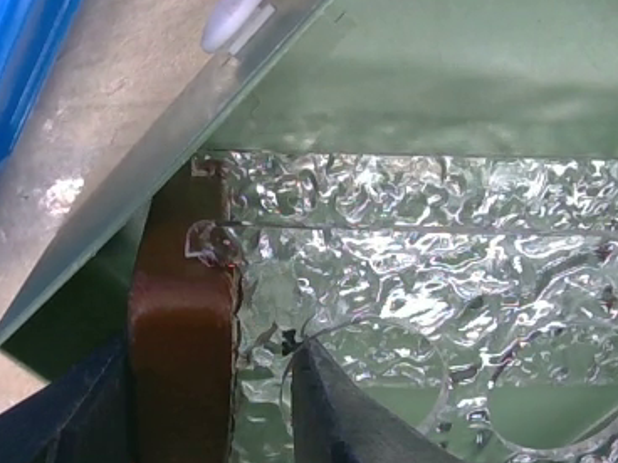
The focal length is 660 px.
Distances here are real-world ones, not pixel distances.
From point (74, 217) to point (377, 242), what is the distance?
0.340 ft

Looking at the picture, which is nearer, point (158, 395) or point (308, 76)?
point (158, 395)

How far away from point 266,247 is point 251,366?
26 mm

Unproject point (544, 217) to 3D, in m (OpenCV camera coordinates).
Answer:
(0.066, -0.004, 0.192)

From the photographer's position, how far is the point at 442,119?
0.20 meters

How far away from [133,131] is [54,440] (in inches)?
4.99

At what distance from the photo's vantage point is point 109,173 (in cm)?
19.4

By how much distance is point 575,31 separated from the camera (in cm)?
19.4

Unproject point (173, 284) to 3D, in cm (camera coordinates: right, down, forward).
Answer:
(-2.4, 0.9, 11.4)

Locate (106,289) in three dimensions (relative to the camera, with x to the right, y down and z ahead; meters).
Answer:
(-0.063, 0.018, 0.199)

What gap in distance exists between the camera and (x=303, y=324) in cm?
13.0

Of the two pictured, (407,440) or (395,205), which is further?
(395,205)

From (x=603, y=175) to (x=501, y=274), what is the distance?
3.12 inches

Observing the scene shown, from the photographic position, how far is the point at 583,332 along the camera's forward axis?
14.4cm

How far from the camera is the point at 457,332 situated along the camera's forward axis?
0.14 metres

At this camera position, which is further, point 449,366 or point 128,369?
point 449,366

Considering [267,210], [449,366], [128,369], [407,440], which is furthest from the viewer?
[267,210]

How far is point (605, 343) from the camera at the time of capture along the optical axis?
0.478 feet

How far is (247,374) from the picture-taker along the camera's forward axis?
5.20 inches

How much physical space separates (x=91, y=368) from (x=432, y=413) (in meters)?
0.07

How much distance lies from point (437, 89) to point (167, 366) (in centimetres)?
12.2

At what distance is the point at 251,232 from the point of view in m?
0.12

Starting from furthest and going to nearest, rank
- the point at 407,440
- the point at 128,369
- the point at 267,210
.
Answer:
the point at 267,210, the point at 128,369, the point at 407,440
